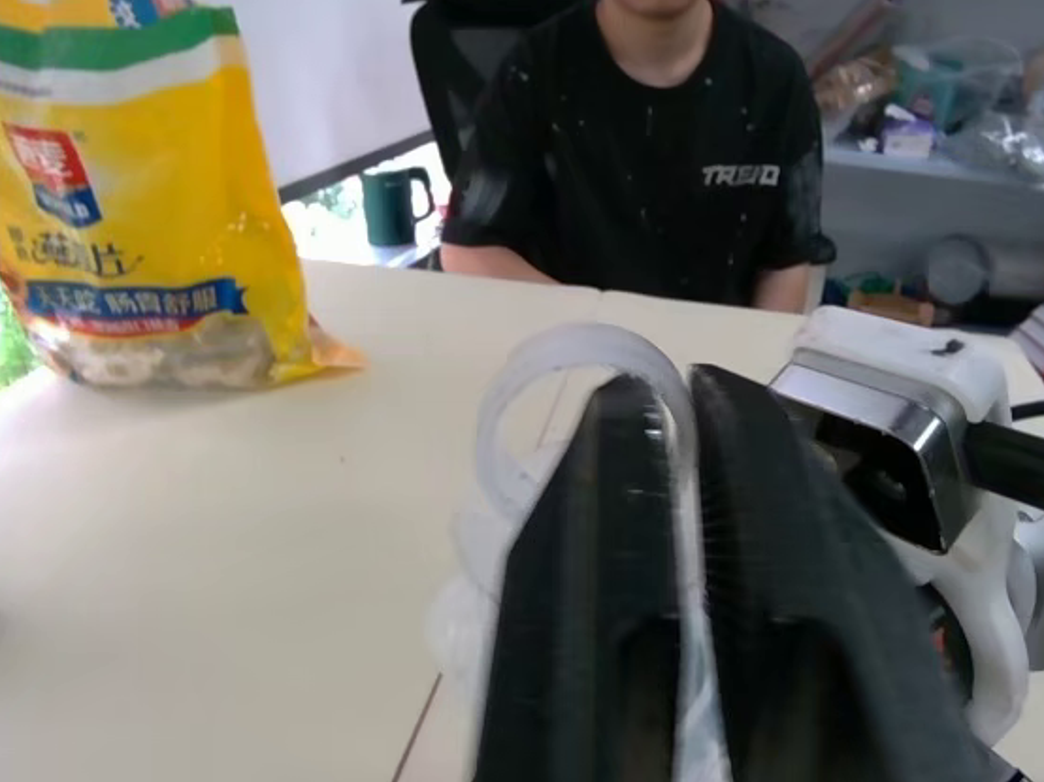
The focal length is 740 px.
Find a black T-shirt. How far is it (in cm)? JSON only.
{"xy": [624, 185], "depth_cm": 88.9}
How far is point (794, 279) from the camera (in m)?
0.960
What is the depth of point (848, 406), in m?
0.148
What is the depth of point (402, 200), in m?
1.499
